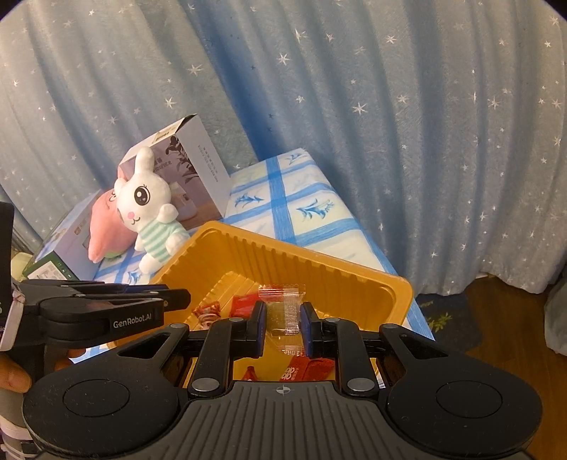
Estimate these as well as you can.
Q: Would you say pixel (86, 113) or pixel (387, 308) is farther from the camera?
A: Between pixel (86, 113) and pixel (387, 308), the greater distance from the camera belongs to pixel (86, 113).
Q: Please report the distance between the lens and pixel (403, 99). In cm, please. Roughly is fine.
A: Seen from the camera, pixel (403, 99) lies at a depth of 44 cm.
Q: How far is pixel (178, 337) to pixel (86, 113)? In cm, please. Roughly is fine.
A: The Euclidean distance from pixel (178, 337) to pixel (86, 113) measures 80 cm.
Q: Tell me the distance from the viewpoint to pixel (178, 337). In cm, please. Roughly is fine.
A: The camera is separated from pixel (178, 337) by 8 cm.
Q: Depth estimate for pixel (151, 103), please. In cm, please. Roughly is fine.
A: The camera sees pixel (151, 103) at a depth of 50 cm.
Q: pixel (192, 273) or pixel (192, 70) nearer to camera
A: Pixel (192, 273) and pixel (192, 70) differ in depth, and the closer of them is pixel (192, 273).
